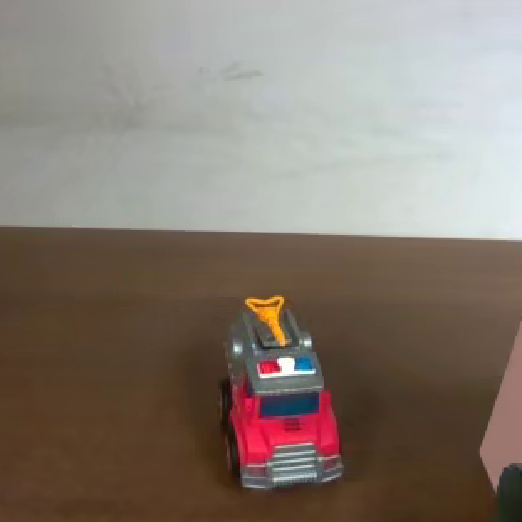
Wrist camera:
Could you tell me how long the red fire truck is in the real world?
Looks like 4.2 inches.
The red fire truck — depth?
About 11.7 inches.
